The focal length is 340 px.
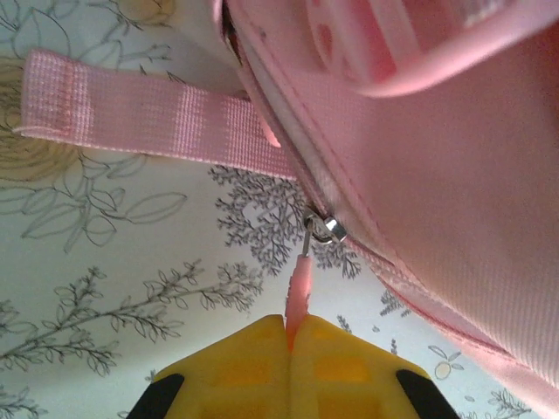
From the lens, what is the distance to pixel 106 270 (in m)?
0.11

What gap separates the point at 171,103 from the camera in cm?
11.7

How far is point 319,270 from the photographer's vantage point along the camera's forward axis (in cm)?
13.3

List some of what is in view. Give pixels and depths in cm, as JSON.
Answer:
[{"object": "strap", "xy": [148, 118], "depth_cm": 11.5}]

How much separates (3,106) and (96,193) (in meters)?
0.04

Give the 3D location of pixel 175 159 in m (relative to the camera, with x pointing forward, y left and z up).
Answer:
(0.118, 0.037, 0.018)

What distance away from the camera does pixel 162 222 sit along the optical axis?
116 millimetres

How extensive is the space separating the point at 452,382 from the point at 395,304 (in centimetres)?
4.9

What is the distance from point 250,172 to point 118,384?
85 mm

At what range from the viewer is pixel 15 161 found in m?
0.10

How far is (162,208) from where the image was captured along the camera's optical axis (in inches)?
4.58

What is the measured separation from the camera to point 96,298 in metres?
0.11

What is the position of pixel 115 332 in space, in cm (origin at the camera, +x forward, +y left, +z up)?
(11.2, 5.5, -4.0)

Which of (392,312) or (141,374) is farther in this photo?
(392,312)

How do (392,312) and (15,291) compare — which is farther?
(392,312)

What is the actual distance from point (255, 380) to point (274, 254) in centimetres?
6.1

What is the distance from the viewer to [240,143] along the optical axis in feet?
0.41
